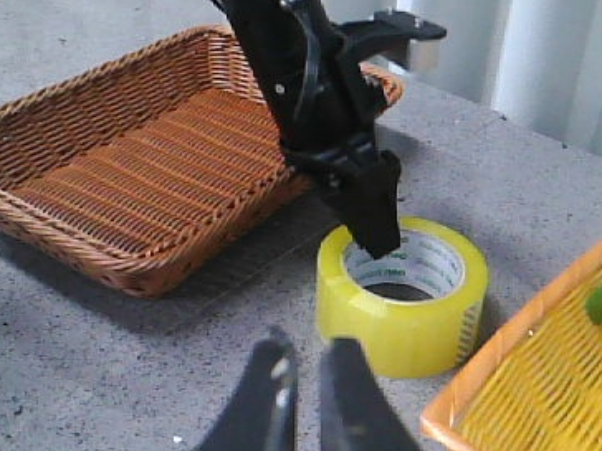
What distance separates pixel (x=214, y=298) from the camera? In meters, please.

Roughly 0.564 meters from the viewpoint.

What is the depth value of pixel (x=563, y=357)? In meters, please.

0.478 meters or so.

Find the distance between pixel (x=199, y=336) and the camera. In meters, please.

0.534 meters.

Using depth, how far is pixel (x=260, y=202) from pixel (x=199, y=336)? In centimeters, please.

Estimated: 10.6 centimeters.

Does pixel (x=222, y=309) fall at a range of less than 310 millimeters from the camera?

no

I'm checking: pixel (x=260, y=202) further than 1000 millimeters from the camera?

no

